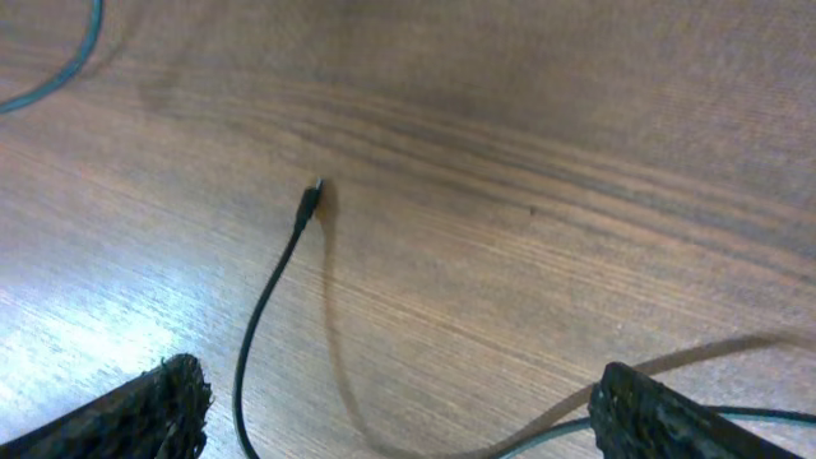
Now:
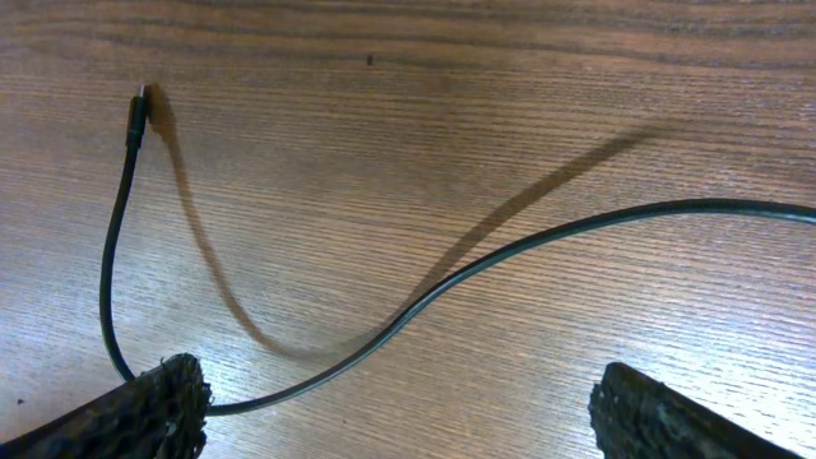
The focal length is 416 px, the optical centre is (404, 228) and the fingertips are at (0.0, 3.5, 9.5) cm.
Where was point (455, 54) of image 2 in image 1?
[613, 226]
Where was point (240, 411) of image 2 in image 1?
out of view
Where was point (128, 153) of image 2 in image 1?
[294, 233]
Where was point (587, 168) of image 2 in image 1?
[721, 355]
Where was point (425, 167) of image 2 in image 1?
[565, 314]
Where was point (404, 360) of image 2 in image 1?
out of view
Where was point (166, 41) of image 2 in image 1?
[351, 149]
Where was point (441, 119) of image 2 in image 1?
[589, 277]
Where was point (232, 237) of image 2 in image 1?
[362, 328]
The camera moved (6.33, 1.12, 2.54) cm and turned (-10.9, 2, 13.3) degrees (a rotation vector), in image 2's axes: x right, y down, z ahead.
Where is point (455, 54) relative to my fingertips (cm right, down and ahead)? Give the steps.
Same point in image 1: (613, 226)
Lens distortion: small
Without the rotation = (613, 226) rotated by (10.9, -2, -13.3) degrees = (586, 100)
Parallax in x = 586 - 455 = 131 px
Pixels from centre = 586 - 404 = 182 px
Depth = (focal length × move right - pixels from centre × move ahead) / parallax = (416 × 6.33 - 182 × 2.54) / 131 = (2633.28 - 462.28) / 131 = 2171 / 131 = 16.6 cm
Right of the camera = (x - centre x) × depth / focal length = (455 - 404) × 16.6 / 416 = 2.0 cm
Down from the camera = (y - centre y) × depth / focal length = (54 - 228) × 16.6 / 416 = -6.9 cm
Offset = (right, down, depth) - fingertips = (2.0, -6.9, 16.6) - (0.0, 3.5, 9.5) = (2.0, -10.4, 7.1) cm
If I closed now, would that point be between the fingertips? no
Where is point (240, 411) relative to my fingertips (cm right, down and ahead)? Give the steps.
Same point in image 1: out of view, so can't triangulate
Estimated depth ≈ 20.8 cm
Right of the camera ≈ -8.3 cm
Down from the camera ≈ 9.3 cm
Offset = (right, down, depth) - fingertips = (-8.3, 9.3, 20.8) - (0.0, 3.5, 9.5) = (-8.3, 5.8, 11.3) cm
If I closed now, would that point be between the fingertips? no
